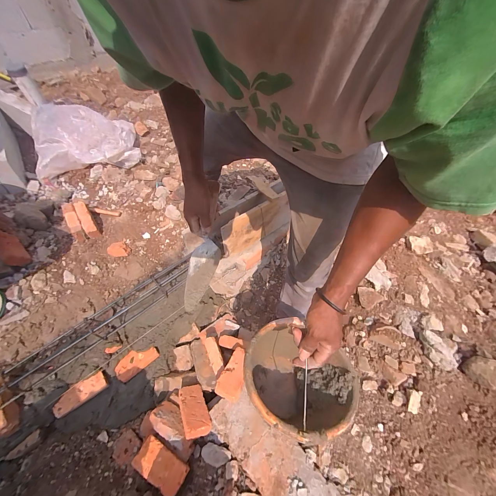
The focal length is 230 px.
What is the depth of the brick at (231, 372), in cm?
79.1
